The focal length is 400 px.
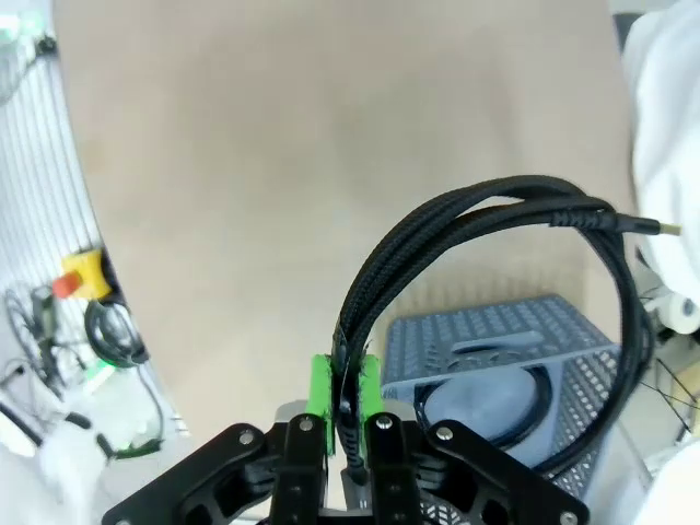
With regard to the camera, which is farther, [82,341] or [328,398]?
[82,341]

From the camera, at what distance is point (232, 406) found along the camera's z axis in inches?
18.82

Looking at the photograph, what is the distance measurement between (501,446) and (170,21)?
0.622 meters

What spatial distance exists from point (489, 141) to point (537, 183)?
23.7 cm

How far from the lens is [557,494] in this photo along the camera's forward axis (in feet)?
0.231

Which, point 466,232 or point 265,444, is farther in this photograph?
point 466,232

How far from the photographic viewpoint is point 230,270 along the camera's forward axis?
0.408m

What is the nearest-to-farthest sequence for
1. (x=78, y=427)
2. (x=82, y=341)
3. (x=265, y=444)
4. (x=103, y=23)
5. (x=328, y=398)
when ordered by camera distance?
(x=265, y=444), (x=328, y=398), (x=103, y=23), (x=78, y=427), (x=82, y=341)

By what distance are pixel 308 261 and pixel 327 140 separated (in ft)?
0.399

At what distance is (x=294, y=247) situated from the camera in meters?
0.392

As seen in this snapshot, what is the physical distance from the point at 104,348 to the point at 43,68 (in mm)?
517

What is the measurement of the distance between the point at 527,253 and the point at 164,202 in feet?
1.248

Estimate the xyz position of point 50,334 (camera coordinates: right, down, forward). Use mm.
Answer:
(-608, 128, 636)

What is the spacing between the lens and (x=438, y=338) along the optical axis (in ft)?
1.143

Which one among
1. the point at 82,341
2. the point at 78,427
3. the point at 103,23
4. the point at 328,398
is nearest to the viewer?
the point at 328,398

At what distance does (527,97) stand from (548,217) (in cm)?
25.9

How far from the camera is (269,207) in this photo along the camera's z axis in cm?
37.9

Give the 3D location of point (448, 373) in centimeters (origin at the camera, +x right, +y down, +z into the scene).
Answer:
(7.4, 7.6, 28.4)

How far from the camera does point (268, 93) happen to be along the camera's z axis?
33.9 cm

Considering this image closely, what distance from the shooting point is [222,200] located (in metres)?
0.381

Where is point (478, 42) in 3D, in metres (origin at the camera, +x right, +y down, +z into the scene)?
(0.117, -0.207, 0.303)

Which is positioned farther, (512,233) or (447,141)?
(512,233)

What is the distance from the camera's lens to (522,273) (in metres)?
0.379
